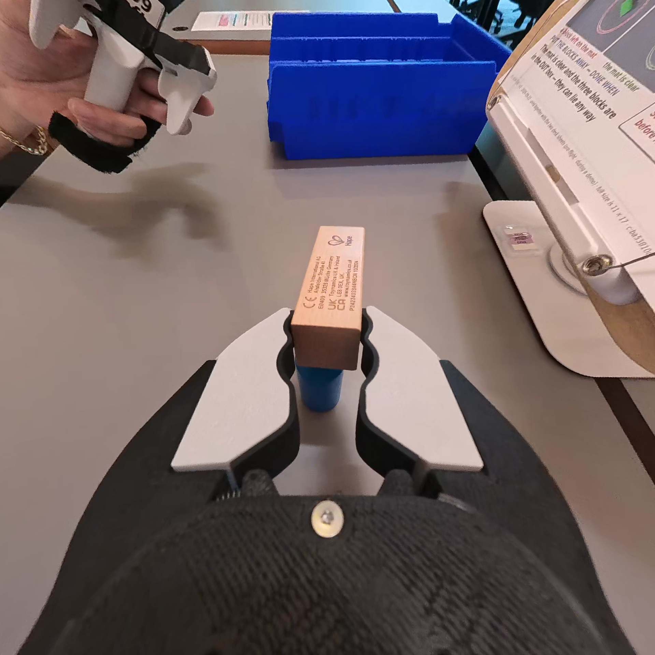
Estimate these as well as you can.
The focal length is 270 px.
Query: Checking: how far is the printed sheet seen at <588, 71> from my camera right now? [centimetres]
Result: around 19 cm
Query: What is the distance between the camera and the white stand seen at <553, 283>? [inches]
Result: around 10 in
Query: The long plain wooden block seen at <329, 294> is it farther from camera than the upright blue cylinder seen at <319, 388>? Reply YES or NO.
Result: NO
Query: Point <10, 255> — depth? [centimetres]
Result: around 28 cm
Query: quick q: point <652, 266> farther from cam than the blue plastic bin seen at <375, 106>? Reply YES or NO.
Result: NO
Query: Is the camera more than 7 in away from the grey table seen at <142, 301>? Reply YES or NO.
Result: YES
